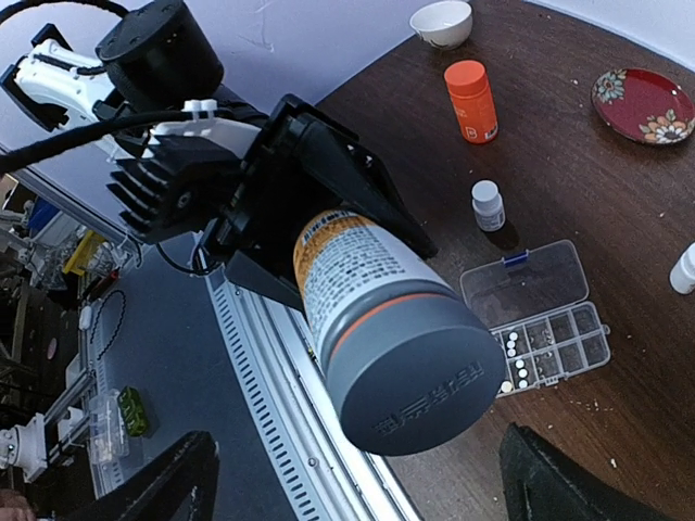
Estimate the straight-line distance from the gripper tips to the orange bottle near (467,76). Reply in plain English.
Measured at the fingertips, my distance to the orange bottle near (467,76) is 42.4 cm.
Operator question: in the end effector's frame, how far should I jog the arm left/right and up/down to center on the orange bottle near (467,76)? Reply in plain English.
The in-plane displacement from the gripper axis to the orange bottle near (467,76) amounts to 13.4 cm to the right and 12.9 cm up.
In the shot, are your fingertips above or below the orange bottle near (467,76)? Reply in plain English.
The fingertips appear below the orange bottle near (467,76) in the shot.
